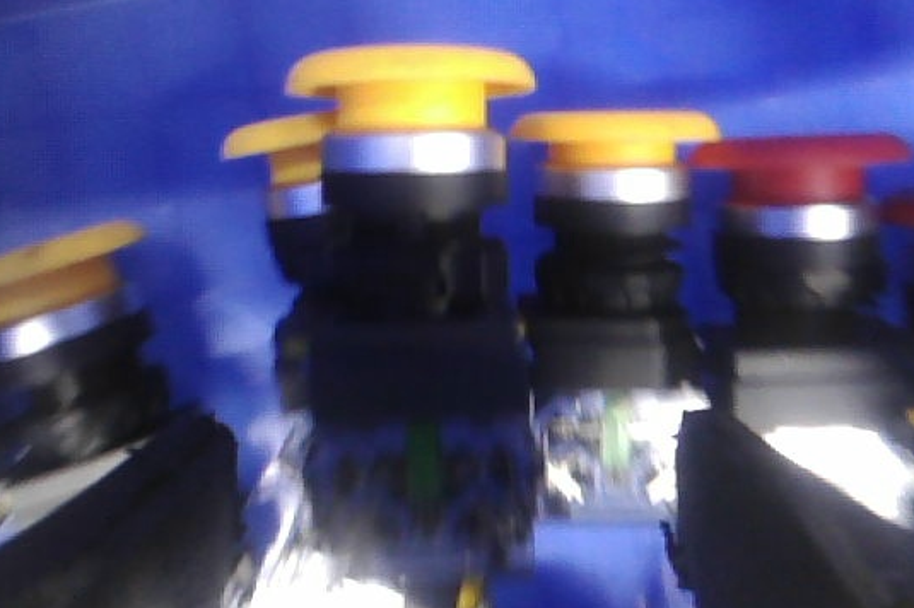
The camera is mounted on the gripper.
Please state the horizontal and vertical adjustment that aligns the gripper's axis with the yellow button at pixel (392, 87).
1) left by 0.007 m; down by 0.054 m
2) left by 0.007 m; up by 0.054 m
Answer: 2) left by 0.007 m; up by 0.054 m
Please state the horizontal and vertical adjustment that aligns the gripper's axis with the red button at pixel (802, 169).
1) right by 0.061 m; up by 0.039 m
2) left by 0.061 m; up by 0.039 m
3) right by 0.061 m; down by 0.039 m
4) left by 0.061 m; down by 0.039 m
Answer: 1) right by 0.061 m; up by 0.039 m
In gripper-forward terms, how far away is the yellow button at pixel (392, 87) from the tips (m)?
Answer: 0.032 m
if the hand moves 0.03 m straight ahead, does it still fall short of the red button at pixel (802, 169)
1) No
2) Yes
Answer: 2) Yes
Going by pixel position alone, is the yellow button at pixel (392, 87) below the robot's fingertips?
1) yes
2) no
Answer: 2) no
